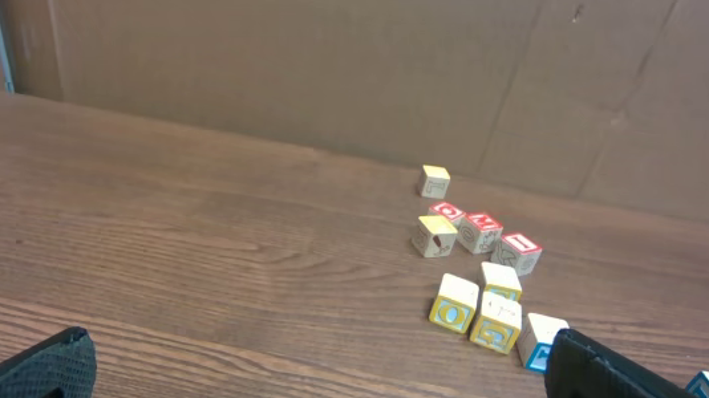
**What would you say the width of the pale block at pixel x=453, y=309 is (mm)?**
29 mm

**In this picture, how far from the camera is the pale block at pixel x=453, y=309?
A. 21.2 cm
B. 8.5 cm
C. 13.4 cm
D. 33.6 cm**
D

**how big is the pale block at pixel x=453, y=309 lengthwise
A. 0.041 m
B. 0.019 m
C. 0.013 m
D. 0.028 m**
A

